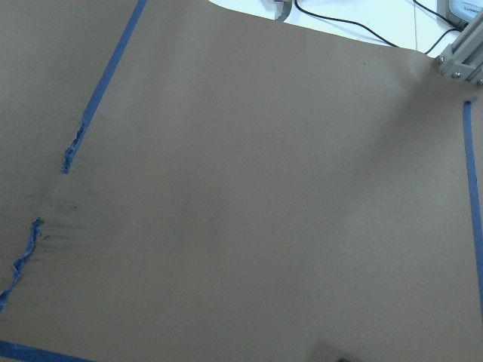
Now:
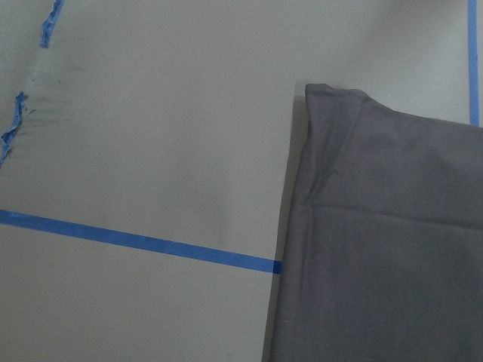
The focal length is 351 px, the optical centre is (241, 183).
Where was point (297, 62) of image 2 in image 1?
[302, 187]
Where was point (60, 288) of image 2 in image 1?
out of view
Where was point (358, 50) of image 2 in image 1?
[359, 175]
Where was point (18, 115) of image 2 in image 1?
[32, 241]
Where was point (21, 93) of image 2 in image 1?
[38, 218]
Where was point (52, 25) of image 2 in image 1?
[74, 151]
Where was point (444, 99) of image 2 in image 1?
[445, 222]
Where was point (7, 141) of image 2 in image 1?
[18, 267]
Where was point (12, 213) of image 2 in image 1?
[15, 346]
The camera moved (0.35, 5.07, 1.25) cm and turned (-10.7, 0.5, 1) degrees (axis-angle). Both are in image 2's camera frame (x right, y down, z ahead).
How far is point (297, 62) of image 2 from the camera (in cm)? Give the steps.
Same point in image 1: (302, 187)
Lens distortion: small
Corrected for the turn = (302, 187) rotated by (10.7, -0.5, -1) degrees = (299, 120)
Shift in y = 120 - 62 = 58 px
Pixels from centre = 120 - 183 = -63 px
Depth = (focal length · move down - pixels from centre · move ahead) / shift = (351 · 5.07 - (-63) · 1.25) / 58 = (1779.57 - (-78.75)) / 58 = 1858.32 / 58 = 32.0 cm
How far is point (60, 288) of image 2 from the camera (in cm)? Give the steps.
Same point in image 1: out of view, so can't triangulate
Depth by eye ≈ 25.1 cm
